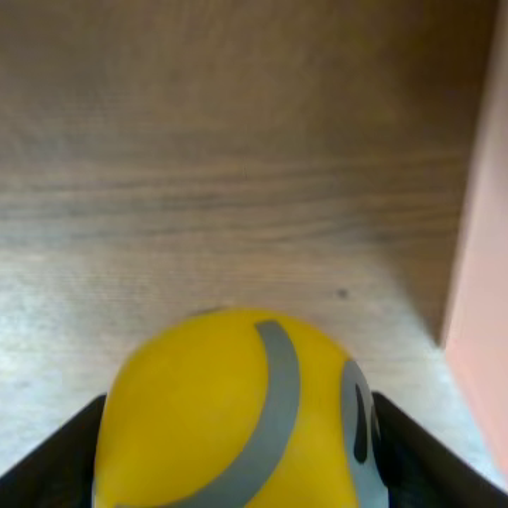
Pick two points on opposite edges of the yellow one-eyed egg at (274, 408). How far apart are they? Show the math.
Actual size ≈ 4.6 cm
Endpoints: (105, 408), (371, 408)
Apparent size = 371 − 105 = 266 px
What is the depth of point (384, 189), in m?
0.171
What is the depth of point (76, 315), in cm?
20.6
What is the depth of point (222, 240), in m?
0.185
